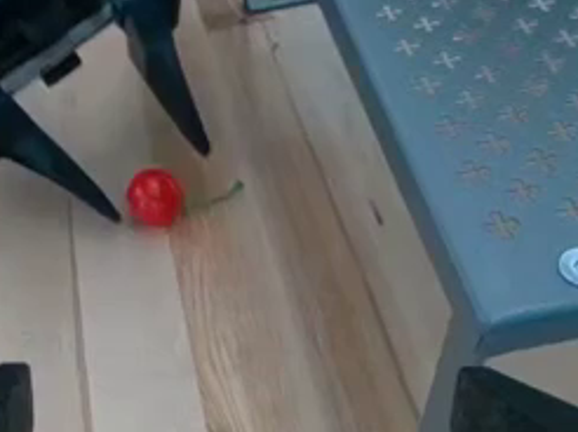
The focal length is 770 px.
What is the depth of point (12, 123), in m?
0.329
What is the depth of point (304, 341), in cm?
30.2
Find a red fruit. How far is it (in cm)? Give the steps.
Position in the image: (153, 196)
Opposite edges: (156, 167), (156, 226)
Size in pixels = 226 - 167 = 59 px
Physical size: about 2.6 cm
Distance = focal length * physical size / size in pixels = 770 * 2.6 / 59 = 33.9 cm
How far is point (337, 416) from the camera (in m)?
0.281
